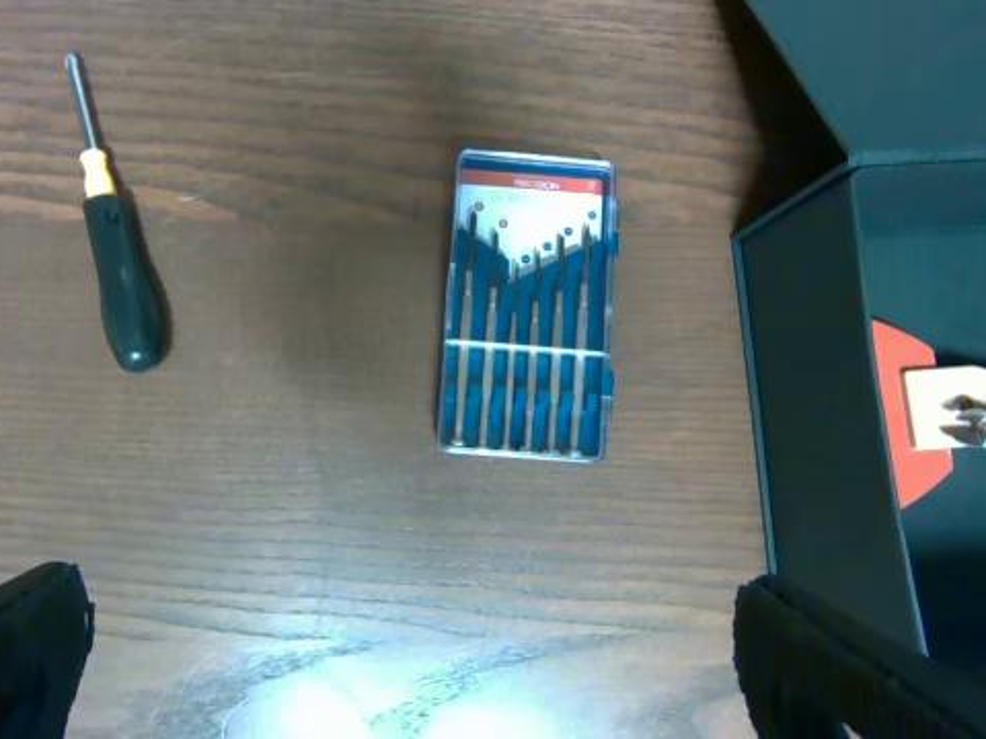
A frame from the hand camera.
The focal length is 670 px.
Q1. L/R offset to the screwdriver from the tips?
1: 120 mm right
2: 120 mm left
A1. 2: 120 mm left

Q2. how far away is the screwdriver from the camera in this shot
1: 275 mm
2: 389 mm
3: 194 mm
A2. 1: 275 mm

